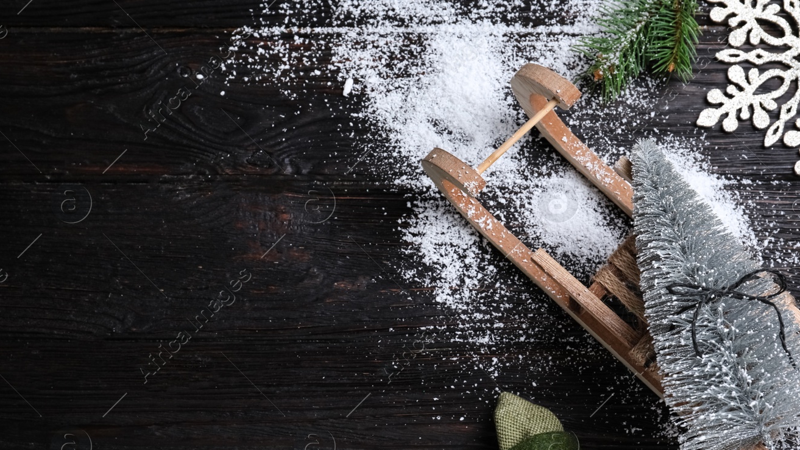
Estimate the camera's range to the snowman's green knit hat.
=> About 37.8 centimeters.
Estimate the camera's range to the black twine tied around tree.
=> About 32.7 centimeters.
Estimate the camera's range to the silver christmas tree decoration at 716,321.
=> About 32.7 centimeters.
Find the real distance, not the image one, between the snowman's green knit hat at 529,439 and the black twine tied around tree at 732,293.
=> About 11.9 centimeters.
